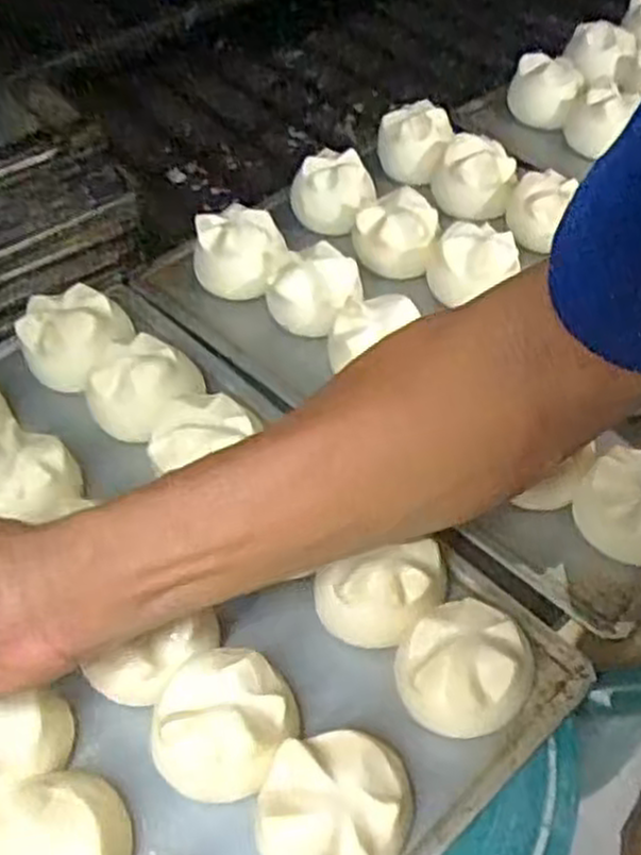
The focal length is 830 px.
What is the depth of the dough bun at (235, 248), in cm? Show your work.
Opposite edges: (240, 205), (240, 302)
True size ≈ 7.2 cm
Size in pixels = 302 - 205 = 97 px
Distance from the camera = focal length · true size / size in pixels = 830 · 7.2 / 97 = 61.6 cm
